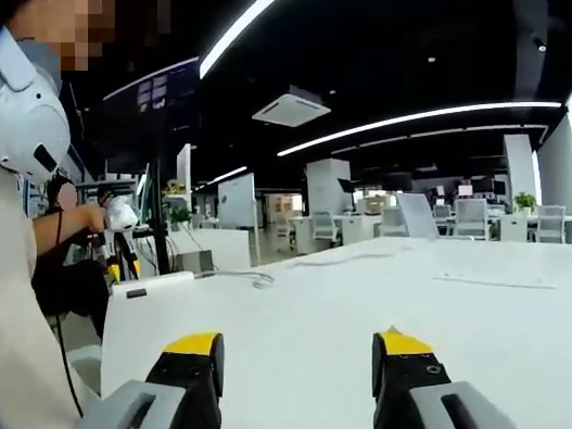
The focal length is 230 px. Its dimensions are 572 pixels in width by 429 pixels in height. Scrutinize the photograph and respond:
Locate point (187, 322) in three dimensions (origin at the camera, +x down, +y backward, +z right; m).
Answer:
(0.157, -0.291, -0.150)

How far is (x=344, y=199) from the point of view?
4.977 m

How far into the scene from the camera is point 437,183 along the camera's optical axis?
14.062ft

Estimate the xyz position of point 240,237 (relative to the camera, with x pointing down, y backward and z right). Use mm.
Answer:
(209, -2093, -425)

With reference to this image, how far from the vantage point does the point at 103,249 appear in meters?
0.406

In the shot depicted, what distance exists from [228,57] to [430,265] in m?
2.786

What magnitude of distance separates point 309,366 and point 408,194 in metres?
1.434

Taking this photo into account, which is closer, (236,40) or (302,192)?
(236,40)

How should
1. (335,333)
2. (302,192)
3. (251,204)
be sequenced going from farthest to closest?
(302,192)
(251,204)
(335,333)

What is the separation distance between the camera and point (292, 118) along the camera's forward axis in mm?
3530

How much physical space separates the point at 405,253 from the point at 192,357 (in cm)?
73.2

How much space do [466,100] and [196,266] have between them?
14.801 feet

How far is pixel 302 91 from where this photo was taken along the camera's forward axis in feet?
9.493

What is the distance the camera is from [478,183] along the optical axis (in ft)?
12.294

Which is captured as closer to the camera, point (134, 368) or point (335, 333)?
point (134, 368)

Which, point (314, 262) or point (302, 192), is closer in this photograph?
point (314, 262)

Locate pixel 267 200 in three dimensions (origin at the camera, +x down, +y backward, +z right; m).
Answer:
(-0.311, -5.015, -0.406)

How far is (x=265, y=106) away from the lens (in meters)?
3.086

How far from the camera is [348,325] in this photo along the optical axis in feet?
0.874

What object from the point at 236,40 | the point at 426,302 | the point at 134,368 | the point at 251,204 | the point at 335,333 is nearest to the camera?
the point at 134,368

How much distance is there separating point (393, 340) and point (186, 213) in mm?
3227

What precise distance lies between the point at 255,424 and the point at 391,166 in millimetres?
5479

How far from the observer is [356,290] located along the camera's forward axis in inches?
15.61
